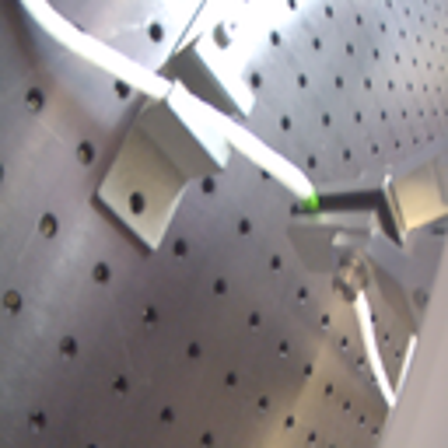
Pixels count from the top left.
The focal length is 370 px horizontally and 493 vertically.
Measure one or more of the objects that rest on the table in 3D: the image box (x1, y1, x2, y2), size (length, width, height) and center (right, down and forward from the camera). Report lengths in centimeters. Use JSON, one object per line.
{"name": "metal angle bracket", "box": [98, 84, 231, 248], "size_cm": [3.5, 2.9, 2.8], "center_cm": [-2.3, -1.4, 13.2]}

